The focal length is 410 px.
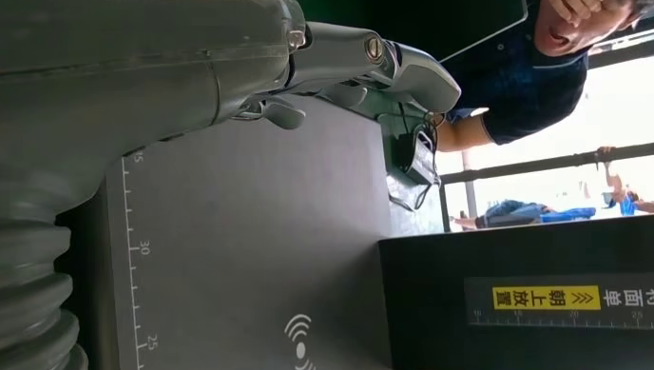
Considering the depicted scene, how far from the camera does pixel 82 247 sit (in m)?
0.177

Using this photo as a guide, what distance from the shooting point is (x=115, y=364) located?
17.8 centimetres

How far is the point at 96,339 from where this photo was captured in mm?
175

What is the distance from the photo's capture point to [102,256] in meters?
0.180

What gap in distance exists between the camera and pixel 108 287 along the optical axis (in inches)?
7.10
